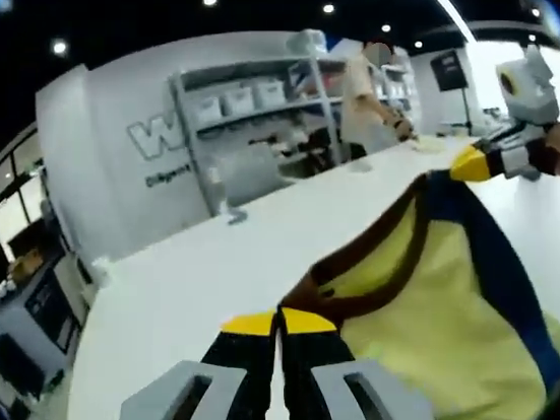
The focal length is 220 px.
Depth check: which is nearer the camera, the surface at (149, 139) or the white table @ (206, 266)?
It looks like the white table @ (206, 266) is nearer.
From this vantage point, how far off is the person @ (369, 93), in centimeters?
It's 121.1 cm away.
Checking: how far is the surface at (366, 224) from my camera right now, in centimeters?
Somewhere near 48.6 cm.
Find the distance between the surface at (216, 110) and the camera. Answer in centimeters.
The depth is 180.0 cm.
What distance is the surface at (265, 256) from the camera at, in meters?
I'd estimate 0.474 m.
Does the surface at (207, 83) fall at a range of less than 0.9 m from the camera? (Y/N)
N.
